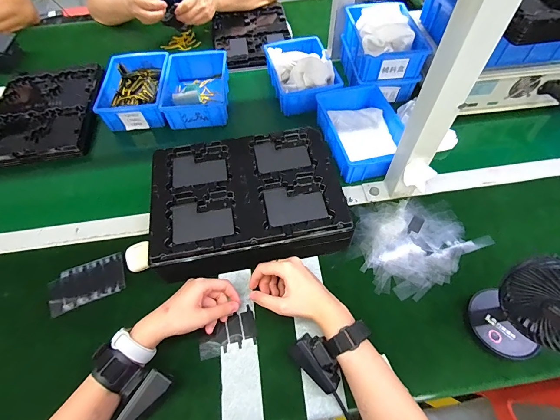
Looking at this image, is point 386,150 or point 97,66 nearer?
point 386,150

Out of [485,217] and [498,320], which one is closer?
[498,320]

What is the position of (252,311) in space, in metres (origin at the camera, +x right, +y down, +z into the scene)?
(-0.041, 0.152, 0.462)

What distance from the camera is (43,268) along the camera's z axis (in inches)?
19.85

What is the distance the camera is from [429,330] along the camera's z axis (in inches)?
17.32

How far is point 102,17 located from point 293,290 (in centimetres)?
96.2

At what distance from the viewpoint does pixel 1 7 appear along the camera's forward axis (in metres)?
0.88

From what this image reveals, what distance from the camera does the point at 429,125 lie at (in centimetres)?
42.2

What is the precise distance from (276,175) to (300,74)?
0.968 feet

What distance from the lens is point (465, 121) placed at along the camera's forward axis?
70.1 cm

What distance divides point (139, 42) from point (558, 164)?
1.10 m

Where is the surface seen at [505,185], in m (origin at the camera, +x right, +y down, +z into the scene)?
(0.415, -0.045, 0.569)

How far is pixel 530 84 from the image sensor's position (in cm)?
63.3

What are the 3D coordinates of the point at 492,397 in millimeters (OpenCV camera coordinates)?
(708, 627, 1032)

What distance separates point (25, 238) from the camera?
546 mm

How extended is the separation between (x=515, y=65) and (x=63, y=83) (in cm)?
100.7

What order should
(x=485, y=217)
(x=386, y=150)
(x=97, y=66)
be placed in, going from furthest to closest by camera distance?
(x=97, y=66)
(x=386, y=150)
(x=485, y=217)

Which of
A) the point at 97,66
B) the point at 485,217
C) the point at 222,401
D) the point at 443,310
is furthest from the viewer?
the point at 97,66

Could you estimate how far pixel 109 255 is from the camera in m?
0.51

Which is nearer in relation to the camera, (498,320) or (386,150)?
(498,320)

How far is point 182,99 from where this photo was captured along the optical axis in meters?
0.69

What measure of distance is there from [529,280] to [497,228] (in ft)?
0.76
